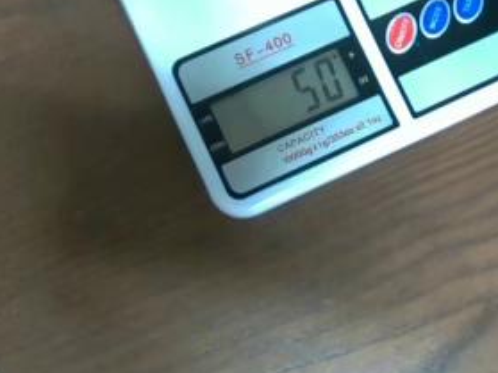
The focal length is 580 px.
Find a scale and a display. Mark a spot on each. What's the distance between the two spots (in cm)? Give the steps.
Scale: pixel (341, 2), depth ≈ 21.6 cm
Display: pixel (309, 90), depth ≈ 21.2 cm
Gap in the image plane ≈ 3.5 cm
Depth gap = 21.6 - 21.2 = 0.4 cm
Straight-line distance = √(gap in the image plane² + depth gap²) = √(3.5² + 0.4²) = 3.5 cm
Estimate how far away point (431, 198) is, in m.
0.222
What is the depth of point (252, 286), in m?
0.216
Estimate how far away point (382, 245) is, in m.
0.219
